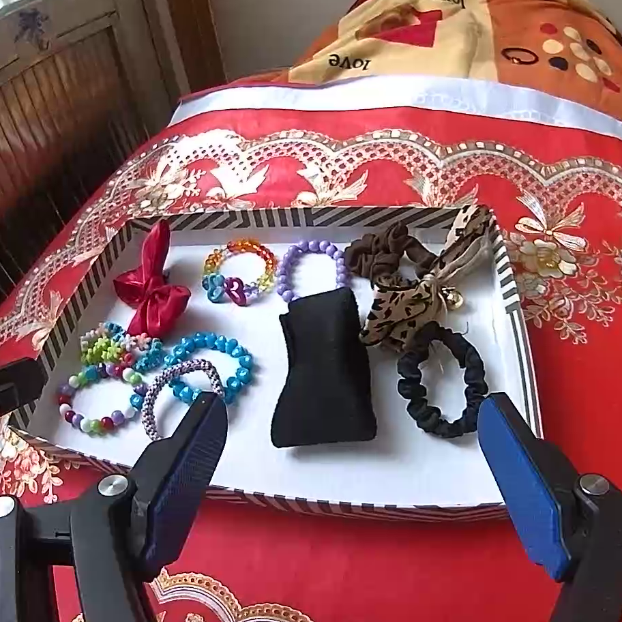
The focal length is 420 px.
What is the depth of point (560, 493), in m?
0.066
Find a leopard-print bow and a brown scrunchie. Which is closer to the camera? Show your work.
Leopard-print bow: pixel (404, 303), depth ≈ 25.6 cm
Brown scrunchie: pixel (374, 258), depth ≈ 31.4 cm
Depths: 25.6 < 31.4
Closer: leopard-print bow
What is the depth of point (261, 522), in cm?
20.4
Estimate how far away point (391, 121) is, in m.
0.423
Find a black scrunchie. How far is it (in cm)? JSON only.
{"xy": [427, 418], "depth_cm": 23.1}
